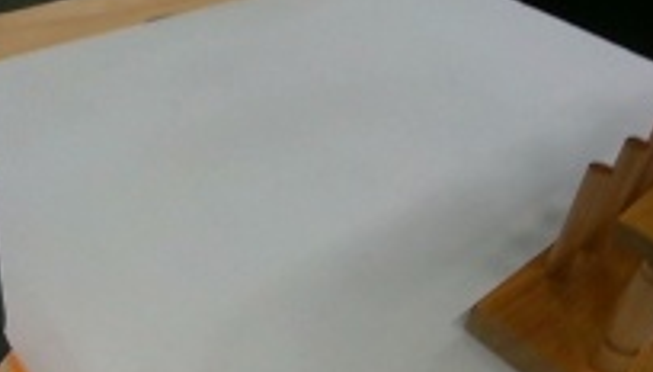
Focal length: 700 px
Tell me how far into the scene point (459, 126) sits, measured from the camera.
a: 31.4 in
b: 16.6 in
b
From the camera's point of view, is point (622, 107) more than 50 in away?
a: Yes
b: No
b
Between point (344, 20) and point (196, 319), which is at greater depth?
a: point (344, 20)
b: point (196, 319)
a
